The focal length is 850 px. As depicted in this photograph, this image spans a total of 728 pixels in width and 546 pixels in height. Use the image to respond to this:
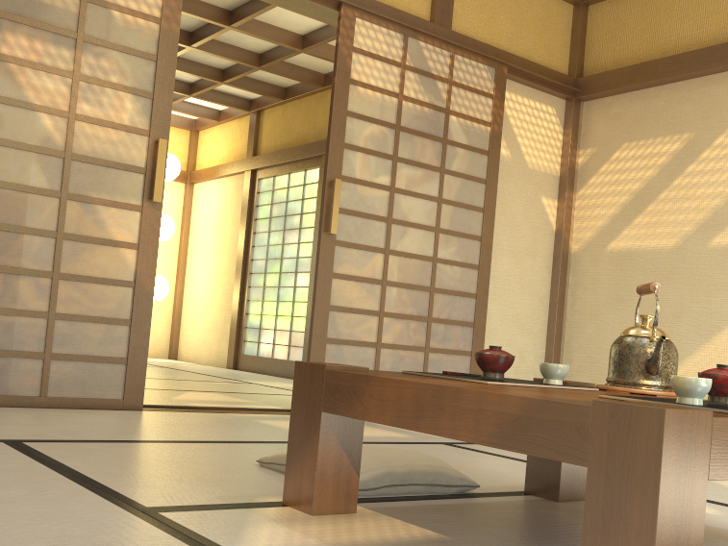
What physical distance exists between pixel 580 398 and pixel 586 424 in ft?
0.77

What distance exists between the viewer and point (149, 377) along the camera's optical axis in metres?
6.50

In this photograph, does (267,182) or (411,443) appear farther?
(267,182)

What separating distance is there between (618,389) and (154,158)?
2604mm

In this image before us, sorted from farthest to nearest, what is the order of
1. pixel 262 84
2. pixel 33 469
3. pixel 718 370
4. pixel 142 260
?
pixel 262 84
pixel 142 260
pixel 33 469
pixel 718 370

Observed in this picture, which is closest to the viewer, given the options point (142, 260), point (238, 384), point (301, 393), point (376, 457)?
point (301, 393)

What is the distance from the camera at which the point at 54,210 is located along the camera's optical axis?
12.3ft

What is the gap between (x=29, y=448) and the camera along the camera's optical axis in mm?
2509

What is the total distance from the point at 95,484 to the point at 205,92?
7.73 meters

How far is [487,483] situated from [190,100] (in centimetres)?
802

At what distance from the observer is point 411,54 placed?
5054mm

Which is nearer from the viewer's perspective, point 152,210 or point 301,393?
point 301,393

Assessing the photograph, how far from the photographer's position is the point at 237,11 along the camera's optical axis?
6.96 metres

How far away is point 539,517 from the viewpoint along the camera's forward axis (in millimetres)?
2200

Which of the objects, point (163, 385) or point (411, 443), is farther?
point (163, 385)

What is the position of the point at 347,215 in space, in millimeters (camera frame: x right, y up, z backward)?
(-92, 316, -4755)

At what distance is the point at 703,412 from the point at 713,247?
414cm

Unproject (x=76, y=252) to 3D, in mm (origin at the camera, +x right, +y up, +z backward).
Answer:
(-1300, 94, -3806)

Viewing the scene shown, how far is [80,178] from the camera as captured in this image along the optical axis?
3.83 meters

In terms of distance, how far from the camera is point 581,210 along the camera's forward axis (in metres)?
5.97

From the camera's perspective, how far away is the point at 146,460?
98.0 inches

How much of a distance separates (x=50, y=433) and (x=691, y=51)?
437 centimetres

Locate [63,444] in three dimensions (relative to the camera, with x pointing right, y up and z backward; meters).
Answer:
(-0.96, -0.55, -2.65)
